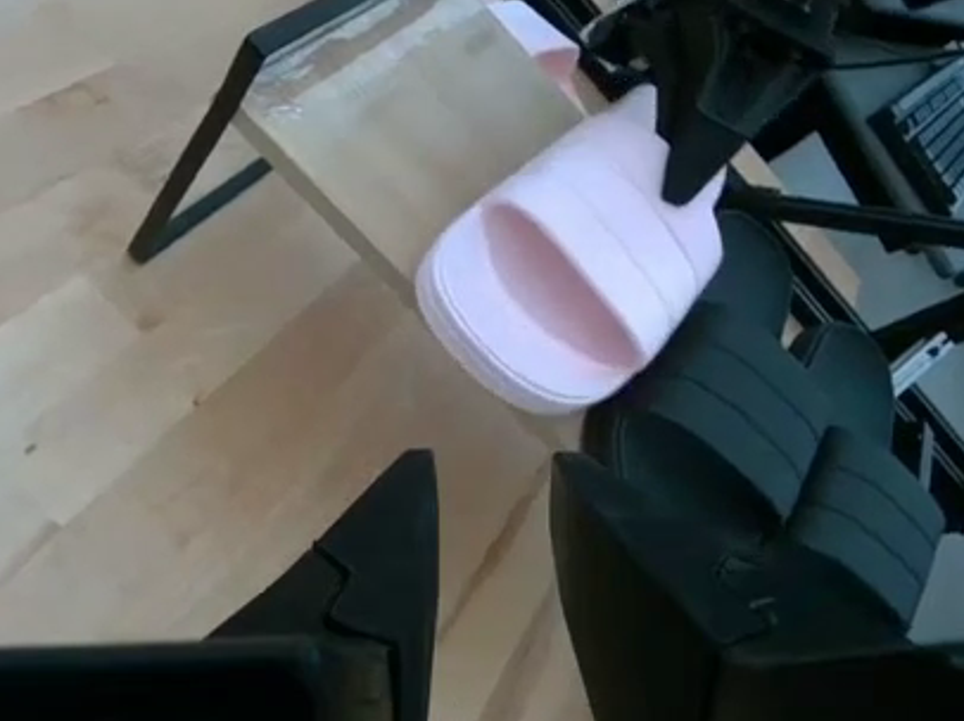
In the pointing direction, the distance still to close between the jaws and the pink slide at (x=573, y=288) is 0.212 m.
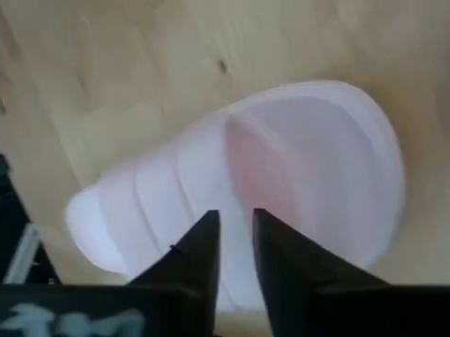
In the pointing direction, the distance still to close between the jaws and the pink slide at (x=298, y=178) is 0.032 m.
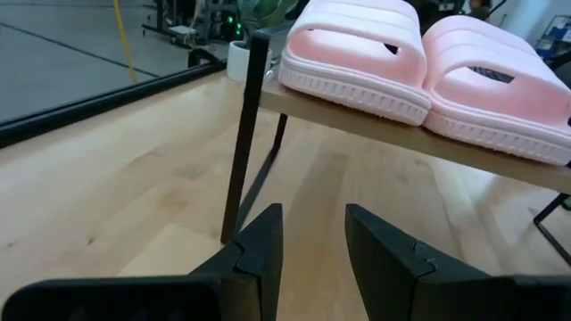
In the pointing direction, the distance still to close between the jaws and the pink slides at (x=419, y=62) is 0.094 m.
